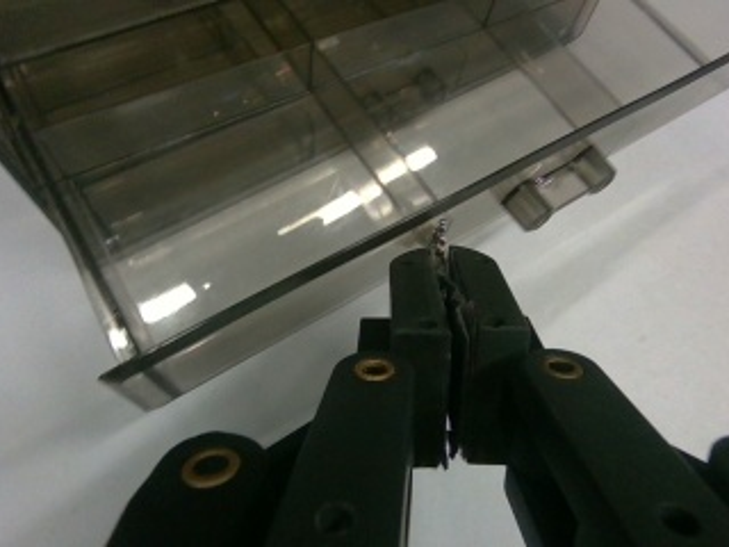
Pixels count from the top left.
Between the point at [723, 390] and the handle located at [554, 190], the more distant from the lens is the point at [723, 390].
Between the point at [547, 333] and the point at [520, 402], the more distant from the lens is the point at [547, 333].
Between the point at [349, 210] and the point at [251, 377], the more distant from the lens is the point at [349, 210].
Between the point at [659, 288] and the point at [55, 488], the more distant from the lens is the point at [659, 288].
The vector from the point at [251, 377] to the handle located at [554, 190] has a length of 102 mm.
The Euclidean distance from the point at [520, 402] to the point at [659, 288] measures 141 mm.
